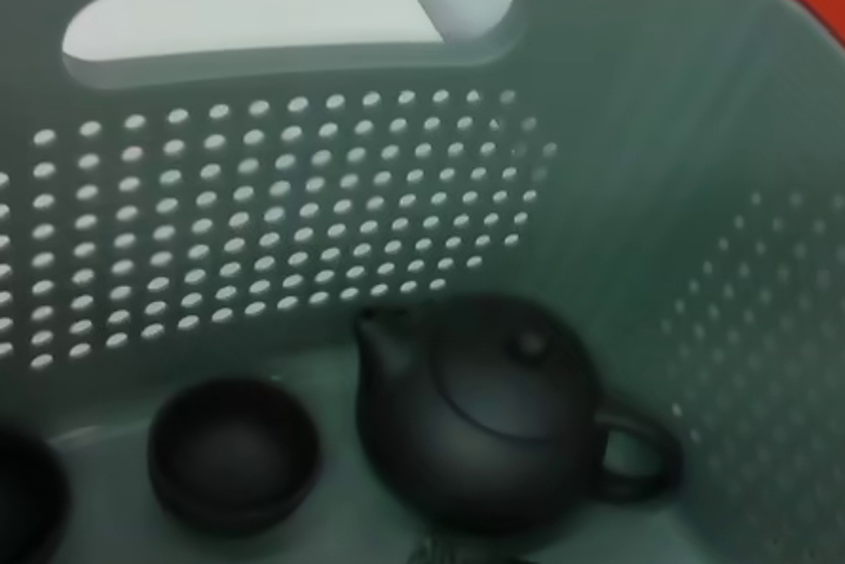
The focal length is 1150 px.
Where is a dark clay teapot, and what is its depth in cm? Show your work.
Position in the image: (487, 420)
Opposite edges: (498, 297), (532, 526)
Span in pixels = sqrt((532 - 498)**2 + (526 - 297)**2) = 232 px
Actual span ~ 7.2 cm
Depth = focal length * actual span / span in pixels = 1150 * 7.2 / 232 = 35.7 cm
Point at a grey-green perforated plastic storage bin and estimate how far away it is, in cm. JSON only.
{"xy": [821, 234], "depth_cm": 32.2}
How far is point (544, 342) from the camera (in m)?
0.354
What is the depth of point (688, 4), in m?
0.320
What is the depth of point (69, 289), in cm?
30.7
